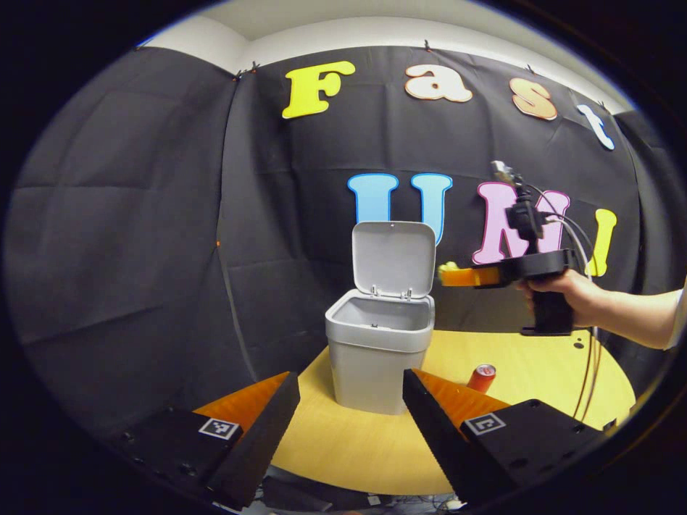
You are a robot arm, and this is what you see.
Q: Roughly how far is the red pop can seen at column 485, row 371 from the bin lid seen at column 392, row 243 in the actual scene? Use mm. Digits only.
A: 429
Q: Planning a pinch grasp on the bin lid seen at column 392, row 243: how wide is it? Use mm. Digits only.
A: 190
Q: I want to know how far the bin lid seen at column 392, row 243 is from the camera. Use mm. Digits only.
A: 512
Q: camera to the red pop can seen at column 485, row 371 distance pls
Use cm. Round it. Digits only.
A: 44
